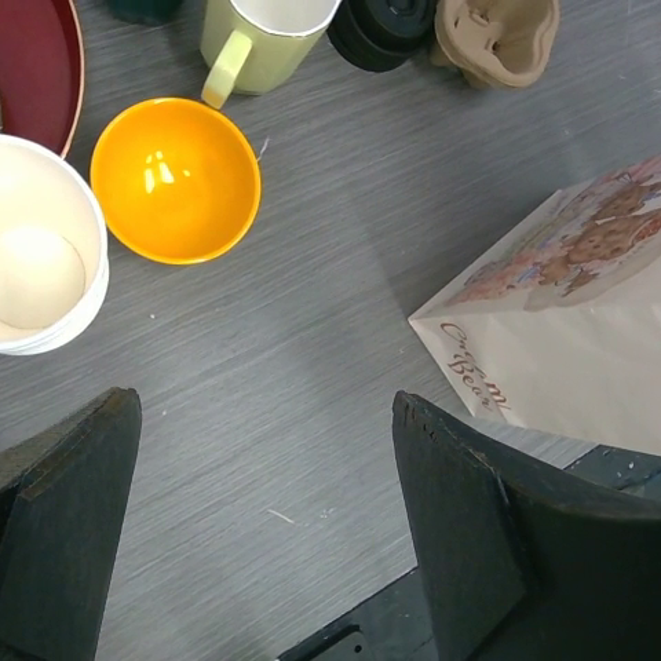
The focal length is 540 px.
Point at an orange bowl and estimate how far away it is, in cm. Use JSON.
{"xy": [175, 171], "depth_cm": 39.1}
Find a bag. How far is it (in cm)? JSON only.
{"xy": [576, 331], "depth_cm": 30.8}
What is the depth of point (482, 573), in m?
0.086
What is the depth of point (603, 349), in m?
0.300
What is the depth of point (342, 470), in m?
0.447
